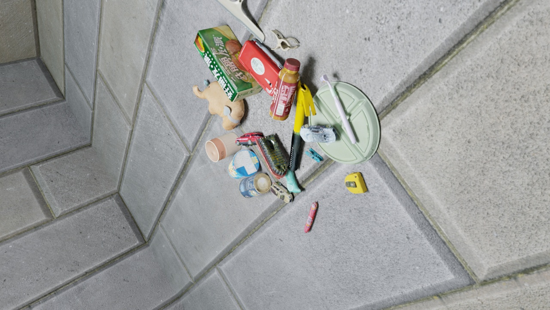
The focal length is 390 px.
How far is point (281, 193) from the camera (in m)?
1.327
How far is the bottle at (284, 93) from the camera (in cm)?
106.0
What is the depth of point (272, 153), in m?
1.236
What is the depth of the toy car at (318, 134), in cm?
104.9
